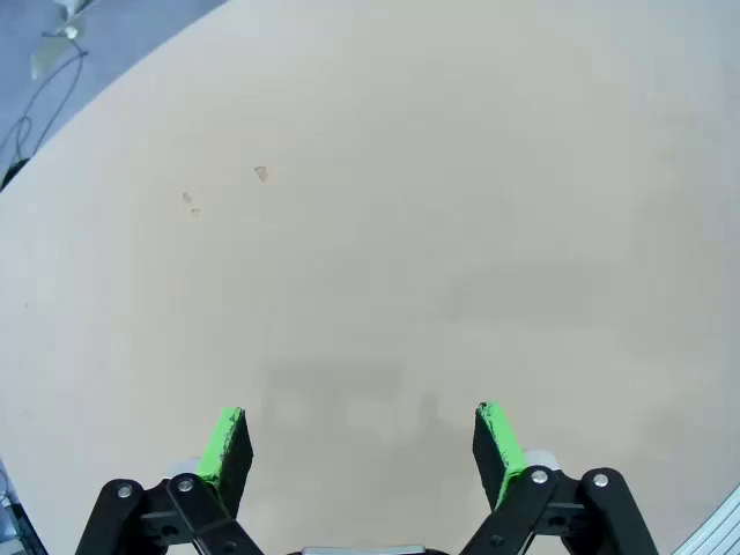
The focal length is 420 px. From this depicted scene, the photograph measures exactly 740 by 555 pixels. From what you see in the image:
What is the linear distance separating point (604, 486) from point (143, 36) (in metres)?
1.787

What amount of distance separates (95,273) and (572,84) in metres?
0.431

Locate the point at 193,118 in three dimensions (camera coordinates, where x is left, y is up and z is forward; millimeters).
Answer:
(156, 153, 307)

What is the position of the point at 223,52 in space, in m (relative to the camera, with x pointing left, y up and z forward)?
(0.139, 0.223, 0.313)

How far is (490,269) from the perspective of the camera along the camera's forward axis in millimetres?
278

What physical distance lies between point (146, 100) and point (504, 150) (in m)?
0.318

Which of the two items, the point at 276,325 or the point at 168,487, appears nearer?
the point at 168,487

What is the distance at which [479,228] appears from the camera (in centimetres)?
28.2

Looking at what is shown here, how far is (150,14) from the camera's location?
3.930ft

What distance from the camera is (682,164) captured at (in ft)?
0.910

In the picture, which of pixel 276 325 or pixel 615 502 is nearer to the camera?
pixel 615 502

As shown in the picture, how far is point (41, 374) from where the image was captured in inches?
11.45

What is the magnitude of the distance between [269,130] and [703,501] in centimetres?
47.3

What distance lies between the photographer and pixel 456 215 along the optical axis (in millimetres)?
284

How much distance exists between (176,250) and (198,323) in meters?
0.060

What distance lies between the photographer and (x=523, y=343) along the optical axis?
0.890 feet

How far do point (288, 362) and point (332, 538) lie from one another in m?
0.131

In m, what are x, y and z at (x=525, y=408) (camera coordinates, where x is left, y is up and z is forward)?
(-0.100, -0.074, 0.266)

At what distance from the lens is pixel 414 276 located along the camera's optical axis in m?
0.280

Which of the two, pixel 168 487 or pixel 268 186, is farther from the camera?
pixel 268 186

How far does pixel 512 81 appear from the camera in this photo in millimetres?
293
